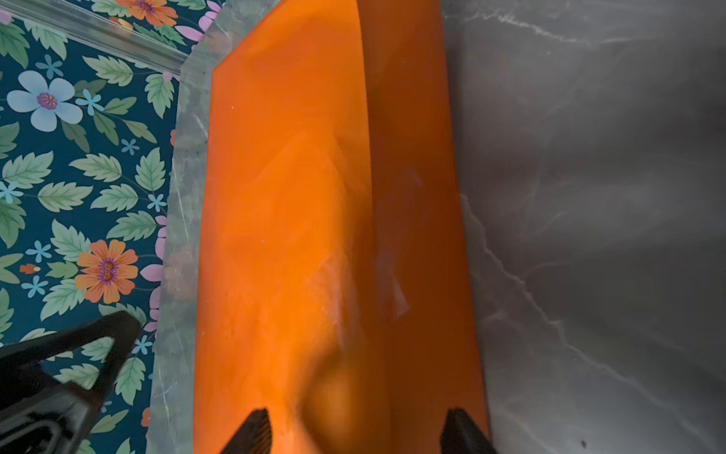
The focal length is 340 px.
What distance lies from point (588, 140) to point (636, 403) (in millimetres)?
83

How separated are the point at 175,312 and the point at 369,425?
0.486 m

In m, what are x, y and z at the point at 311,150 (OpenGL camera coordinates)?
(-0.018, 0.025, -0.118)

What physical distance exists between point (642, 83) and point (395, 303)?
107mm

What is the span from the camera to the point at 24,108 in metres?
0.522

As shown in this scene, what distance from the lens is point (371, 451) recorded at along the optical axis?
96mm

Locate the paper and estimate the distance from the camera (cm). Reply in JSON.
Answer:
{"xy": [321, 205], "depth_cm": 11.2}

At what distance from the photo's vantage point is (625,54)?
0.119 m

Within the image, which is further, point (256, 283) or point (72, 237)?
point (72, 237)

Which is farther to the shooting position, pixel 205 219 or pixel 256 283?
pixel 205 219

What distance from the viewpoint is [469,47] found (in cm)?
16.5

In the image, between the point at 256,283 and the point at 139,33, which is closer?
the point at 256,283

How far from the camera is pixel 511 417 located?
0.434ft

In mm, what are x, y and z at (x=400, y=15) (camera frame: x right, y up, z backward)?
(14, 76, -130)

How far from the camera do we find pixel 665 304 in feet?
0.341

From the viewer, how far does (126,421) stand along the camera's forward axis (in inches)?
23.30

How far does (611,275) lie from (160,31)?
0.721m

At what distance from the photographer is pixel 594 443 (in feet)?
0.369
